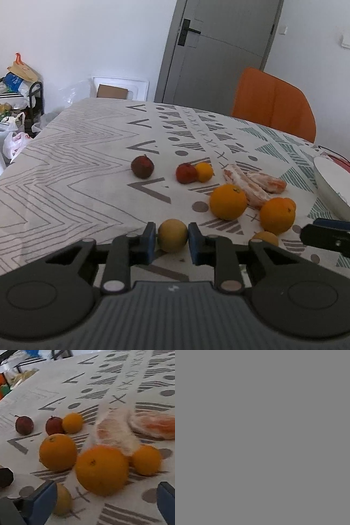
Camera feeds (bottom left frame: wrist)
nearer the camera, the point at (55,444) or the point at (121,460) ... The point at (121,460).
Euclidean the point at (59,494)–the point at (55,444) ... 5.6cm.
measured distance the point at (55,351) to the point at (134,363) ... 148.5cm.
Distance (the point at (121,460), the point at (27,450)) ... 14.2cm.
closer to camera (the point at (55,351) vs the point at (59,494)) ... The point at (59,494).
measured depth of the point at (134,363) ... 39.8cm.
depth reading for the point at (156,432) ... 22.9cm.
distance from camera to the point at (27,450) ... 29.4cm.
